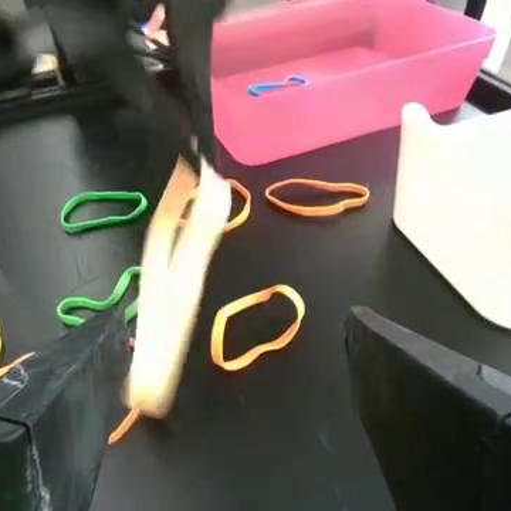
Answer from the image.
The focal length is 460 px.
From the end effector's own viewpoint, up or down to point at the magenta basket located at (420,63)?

up

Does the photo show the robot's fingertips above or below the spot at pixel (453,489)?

above

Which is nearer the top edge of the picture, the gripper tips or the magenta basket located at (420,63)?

the magenta basket located at (420,63)

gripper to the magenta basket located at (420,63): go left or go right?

right

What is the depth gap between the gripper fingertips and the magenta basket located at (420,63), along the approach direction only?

about 31.6cm

